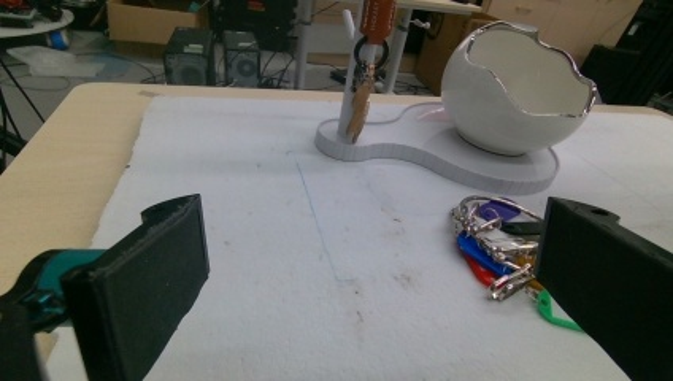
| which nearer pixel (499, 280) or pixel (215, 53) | pixel (499, 280) |
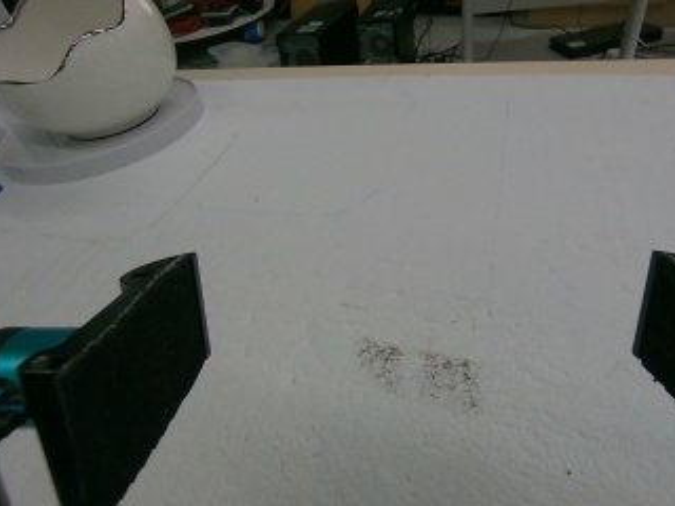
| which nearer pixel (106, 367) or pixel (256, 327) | pixel (106, 367) |
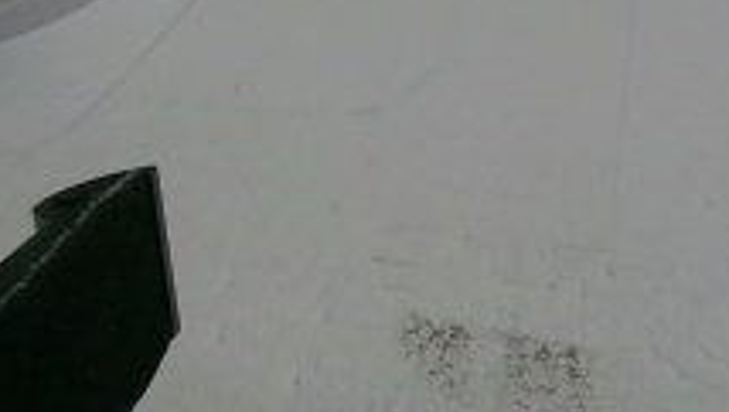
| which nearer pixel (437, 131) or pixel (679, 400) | pixel (679, 400) |
